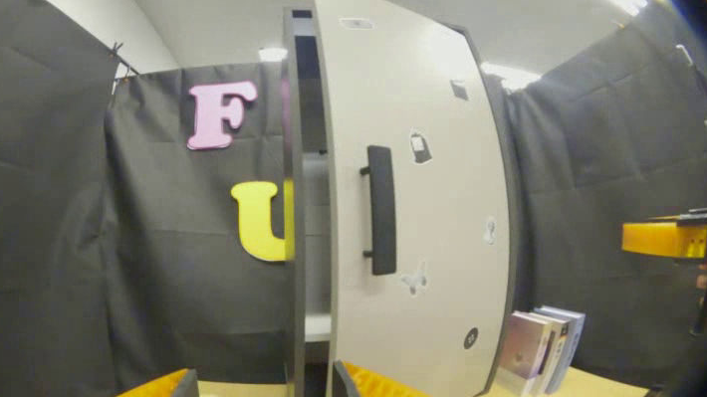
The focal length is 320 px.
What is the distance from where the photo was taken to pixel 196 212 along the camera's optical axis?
3.273 feet

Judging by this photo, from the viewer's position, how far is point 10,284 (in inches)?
16.45

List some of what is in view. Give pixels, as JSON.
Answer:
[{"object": "light grey door", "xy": [417, 238]}]

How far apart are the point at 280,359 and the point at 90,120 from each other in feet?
4.078

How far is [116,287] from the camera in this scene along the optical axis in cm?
83.2

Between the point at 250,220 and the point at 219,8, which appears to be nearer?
the point at 250,220

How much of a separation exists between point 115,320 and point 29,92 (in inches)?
37.54

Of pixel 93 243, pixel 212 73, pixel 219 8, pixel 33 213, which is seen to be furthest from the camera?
pixel 219 8

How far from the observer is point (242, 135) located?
3.839 ft

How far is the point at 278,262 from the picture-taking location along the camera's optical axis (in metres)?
1.016

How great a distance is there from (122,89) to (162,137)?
412 millimetres

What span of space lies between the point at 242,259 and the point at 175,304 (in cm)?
29.6

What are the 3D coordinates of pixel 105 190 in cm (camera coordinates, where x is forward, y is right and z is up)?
(91.9, -91.1, 3.7)

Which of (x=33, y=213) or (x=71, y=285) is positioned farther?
(x=71, y=285)

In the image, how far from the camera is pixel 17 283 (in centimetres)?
44.5

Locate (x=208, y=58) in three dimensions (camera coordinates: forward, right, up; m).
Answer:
(3.007, -1.521, 1.842)

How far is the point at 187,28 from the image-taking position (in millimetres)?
2394

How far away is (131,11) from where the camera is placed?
172.9cm
